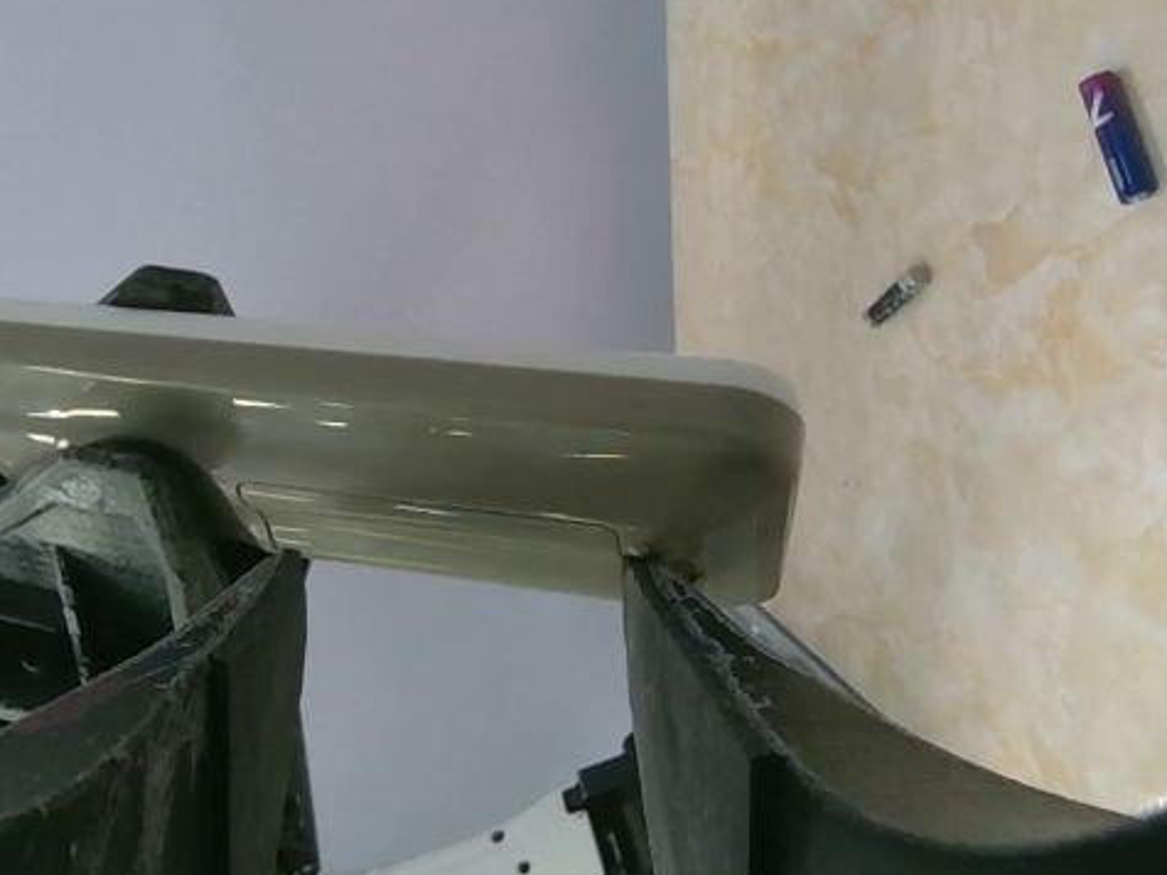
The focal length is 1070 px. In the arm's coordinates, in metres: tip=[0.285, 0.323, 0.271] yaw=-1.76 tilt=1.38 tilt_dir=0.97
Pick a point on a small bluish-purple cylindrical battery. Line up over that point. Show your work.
Small bluish-purple cylindrical battery: pixel (1109, 116)
Going straight down, the gripper lands at: (513, 565)
Error right in the image ~ -0.172 m, after correcting for the viewing angle (in raw pixels, the point is right of the landing spot)
Error up in the image ~ 0.025 m
Image right, in the arm's axes = (cos(yaw), sin(yaw)) = (cos(-1.76), sin(-1.76)) = (-0.188, -0.982)
Image up, in the arm's axes = (-sin(yaw), cos(yaw)) = (0.982, -0.188)
Move = error right * image right + error up * image up = -0.172 * (-0.188, -0.982) + 0.025 * (0.982, -0.188) = (0.057, 0.164) m
Target = tip + move = (0.285, 0.323) + (0.057, 0.164) = (0.342, 0.487) m
Length of the move = sqrt(0.057**2 + 0.164**2) = 0.174 m
Already lined up (within 0.02 m)? 0.174 >= 0.02, so no
